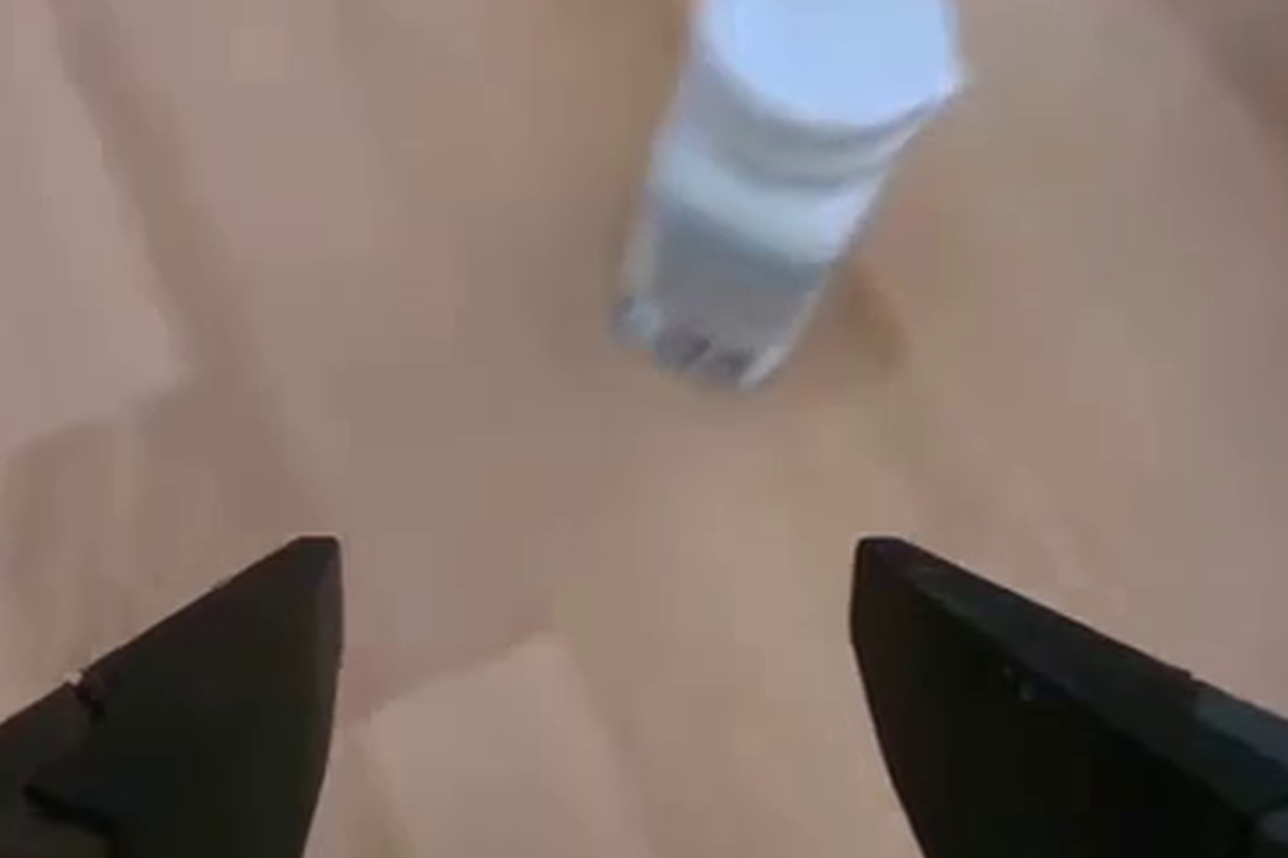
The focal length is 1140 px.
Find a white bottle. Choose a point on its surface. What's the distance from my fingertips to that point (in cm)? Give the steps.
Where the fingertips would meet: pixel (614, 579), depth: about 10.9 cm
White bottle: pixel (827, 57), depth: about 16.9 cm
Forward = object depth - fingertip depth = 16.9 - 10.9 = 6.0 cm
Right of the fingertips: about 3.8 cm
Down from the fingertips: about -6.8 cm
Total distance = sqrt(forward^2 + right^2 + down^2) = sqrt(6.0^2 + 3.8^2 + (-6.8)^2) = 9.8 cm
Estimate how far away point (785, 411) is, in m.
0.235
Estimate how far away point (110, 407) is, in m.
0.235
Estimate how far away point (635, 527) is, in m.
0.225
